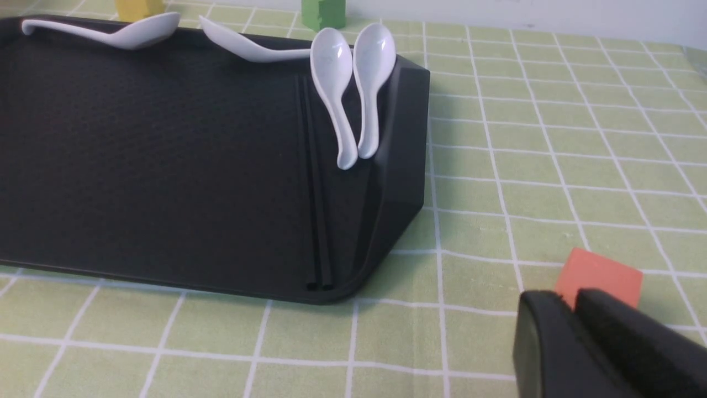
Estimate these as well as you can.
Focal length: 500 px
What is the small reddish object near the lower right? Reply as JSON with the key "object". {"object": "block"}
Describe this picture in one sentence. A black tray with white spoons in it sits on a pale green surface with a white grid pattern, with a few colored blocks nearby and part of a dark gripper at the lower right.
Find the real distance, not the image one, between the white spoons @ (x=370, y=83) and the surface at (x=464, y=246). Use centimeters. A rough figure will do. 17
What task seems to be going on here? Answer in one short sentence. The robot seems to be sorting spoons and blocks, perhaps putting the spoons in the tray.
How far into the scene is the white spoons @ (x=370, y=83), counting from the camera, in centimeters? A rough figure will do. 42
